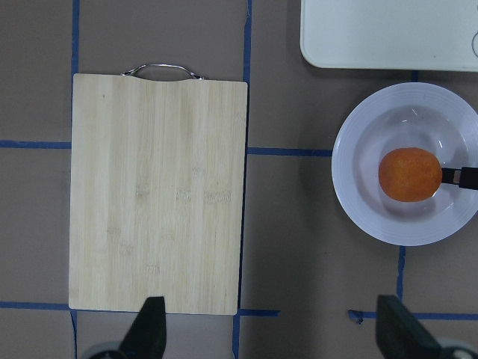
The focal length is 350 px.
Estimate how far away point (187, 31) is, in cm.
48.4
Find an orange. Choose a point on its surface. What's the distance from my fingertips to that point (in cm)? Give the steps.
Where the fingertips would meet: pixel (267, 304), depth ≈ 16.0 cm
Orange: pixel (408, 171), depth ≈ 43.6 cm
Forward = object depth - fingertip depth = 43.6 - 16.0 = 27.6 cm
Right of the fingertips ≈ 19.9 cm
Down from the fingertips ≈ -6.8 cm
Total distance = √(forward² + right² + down²) = √(27.6² + 19.9² + (-6.8)²) = 34.7 cm
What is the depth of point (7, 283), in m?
0.502
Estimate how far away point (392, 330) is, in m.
0.131
